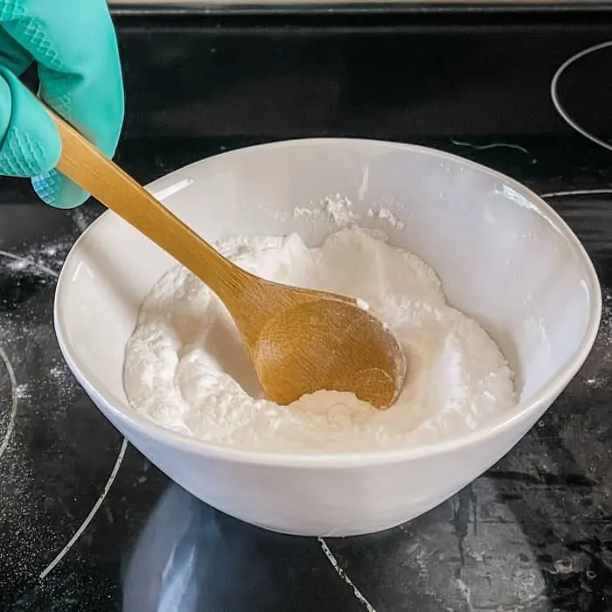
What length does the bowl rim have? Give it in meters. Return JSON. -> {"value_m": 0.179}
Please determine how far apart the bowl rim at [351, 456] and the wooden spoon at [253, 302] are. Give it in meters. Return JSON. -> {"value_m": 0.134}
Which is farther from the spot the photo was taken from, the bowl rim or the wooden spoon head? Return JSON. -> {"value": "wooden spoon head"}
How far is the wooden spoon handle at [143, 212] located from the wooden spoon head at [329, 353]? Give it in meters. Return JSON. -> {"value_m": 0.100}
